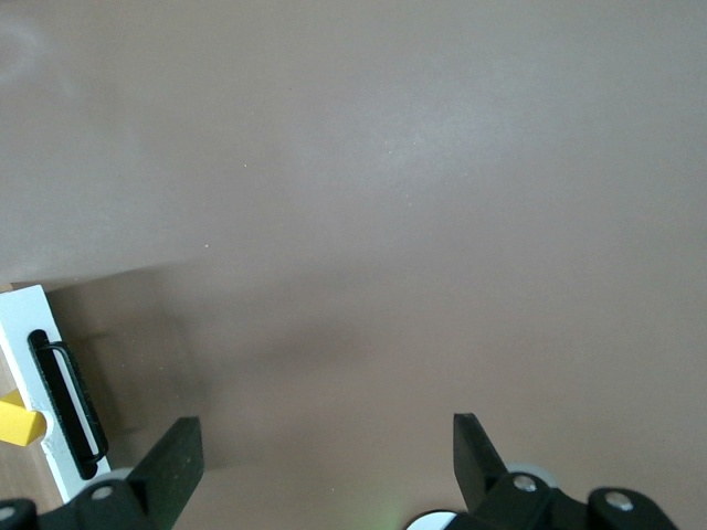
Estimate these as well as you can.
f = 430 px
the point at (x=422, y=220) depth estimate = 633 mm
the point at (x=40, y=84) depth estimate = 621 mm
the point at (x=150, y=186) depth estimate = 640 mm
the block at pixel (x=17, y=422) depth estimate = 521 mm
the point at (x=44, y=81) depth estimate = 620 mm
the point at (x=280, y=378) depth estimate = 681 mm
